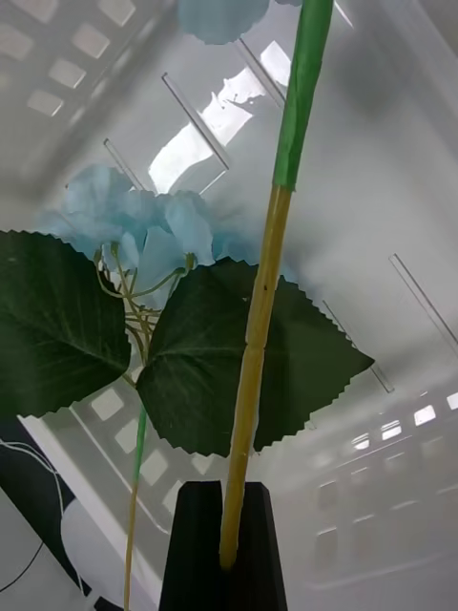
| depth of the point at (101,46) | 22.5cm |
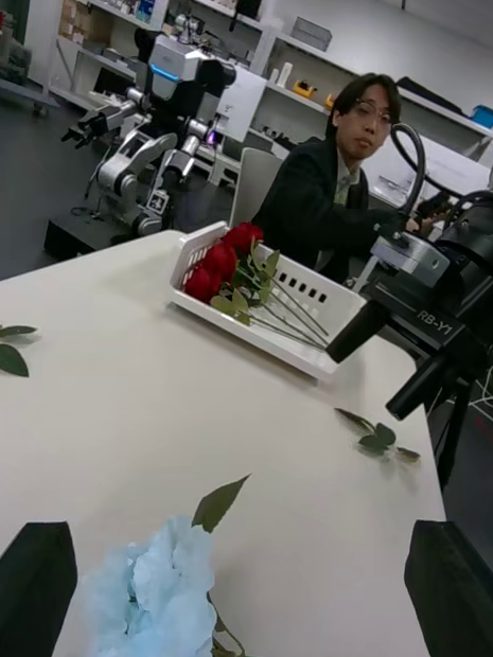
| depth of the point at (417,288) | 33.7cm |
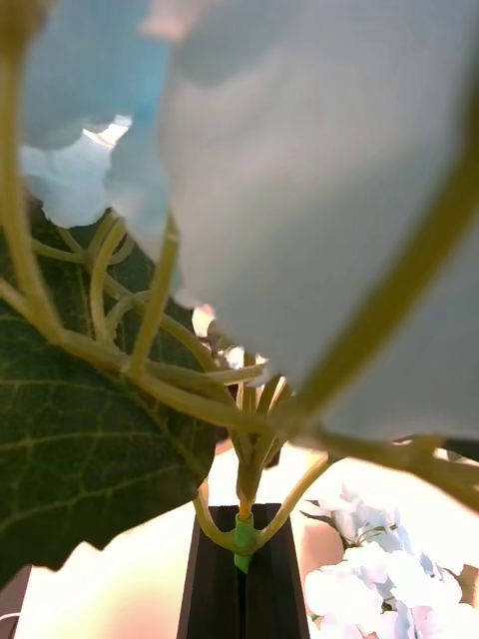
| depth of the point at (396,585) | 29.1cm |
